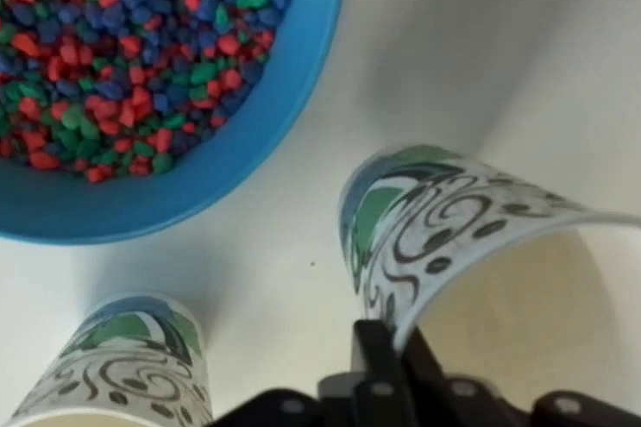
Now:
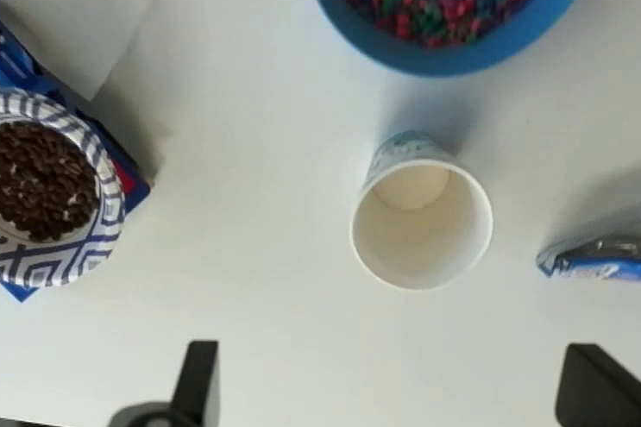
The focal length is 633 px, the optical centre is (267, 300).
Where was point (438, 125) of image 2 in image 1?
[177, 282]
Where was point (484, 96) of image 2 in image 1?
[234, 235]
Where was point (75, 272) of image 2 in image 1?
out of view
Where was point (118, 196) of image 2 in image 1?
out of view
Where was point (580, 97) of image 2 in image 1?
hidden
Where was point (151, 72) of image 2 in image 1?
out of view
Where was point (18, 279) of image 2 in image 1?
out of view
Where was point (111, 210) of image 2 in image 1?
out of view
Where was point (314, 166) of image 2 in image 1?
out of view
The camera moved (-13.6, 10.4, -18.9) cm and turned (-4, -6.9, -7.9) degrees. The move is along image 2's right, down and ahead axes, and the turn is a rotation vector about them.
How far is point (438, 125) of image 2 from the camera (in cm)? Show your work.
In image 1: (177, 282)
Lens distortion: small
With the camera's turn undone = (177, 282) rotated by (4, 6.9, 7.9) degrees = (260, 231)
Shift in x = 260 - 438 = -178 px
Pixels from centre = 260 - 267 = -7 px
Depth = (focal length * move right - pixels from centre * move ahead) / shift = (633 * (-13.6) - (-7) * (-18.9)) / (-178) = (-8608.8 - 132.3) / (-178) = -8741.1 / (-178) = 49.1 cm
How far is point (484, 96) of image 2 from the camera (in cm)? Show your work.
In image 1: (234, 235)
Lens distortion: small
With the camera's turn undone = (234, 235) rotated by (4, 6.9, 7.9) degrees = (323, 191)
Shift in x = 323 - 484 = -161 px
Pixels from centre = 323 - 267 = 56 px
Depth = (focal length * move right - pixels from centre * move ahead) / shift = (633 * (-13.6) - 56 * (-18.9)) / (-161) = (-8608.8 - (-1058.4)) / (-161) = -7550.4 / (-161) = 46.9 cm
